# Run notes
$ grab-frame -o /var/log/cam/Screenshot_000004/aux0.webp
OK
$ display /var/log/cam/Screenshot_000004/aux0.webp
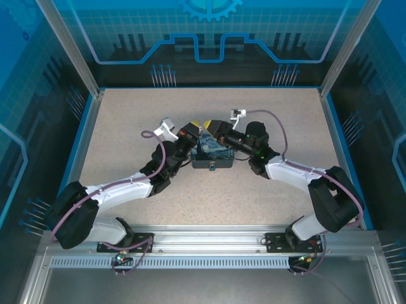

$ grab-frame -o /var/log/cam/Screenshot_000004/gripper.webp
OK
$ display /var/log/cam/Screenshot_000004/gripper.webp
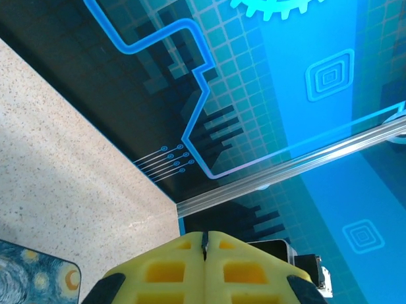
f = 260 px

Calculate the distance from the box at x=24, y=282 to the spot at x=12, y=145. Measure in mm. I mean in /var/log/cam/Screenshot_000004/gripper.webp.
About 208 millimeters apart.
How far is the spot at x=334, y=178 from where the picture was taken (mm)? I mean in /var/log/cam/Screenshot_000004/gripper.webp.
Roughly 769 millimeters from the viewpoint.
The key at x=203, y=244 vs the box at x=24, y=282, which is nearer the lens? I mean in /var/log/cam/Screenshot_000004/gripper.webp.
the key
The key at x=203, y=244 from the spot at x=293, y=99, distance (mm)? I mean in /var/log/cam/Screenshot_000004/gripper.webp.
Somewhere around 634 millimeters.
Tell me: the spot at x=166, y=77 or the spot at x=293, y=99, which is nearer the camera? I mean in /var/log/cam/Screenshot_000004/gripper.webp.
Closer: the spot at x=166, y=77
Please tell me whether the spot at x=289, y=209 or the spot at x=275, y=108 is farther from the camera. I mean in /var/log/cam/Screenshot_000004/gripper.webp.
That would be the spot at x=289, y=209.
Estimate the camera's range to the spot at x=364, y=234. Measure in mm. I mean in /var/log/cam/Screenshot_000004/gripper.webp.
Around 652 millimeters.
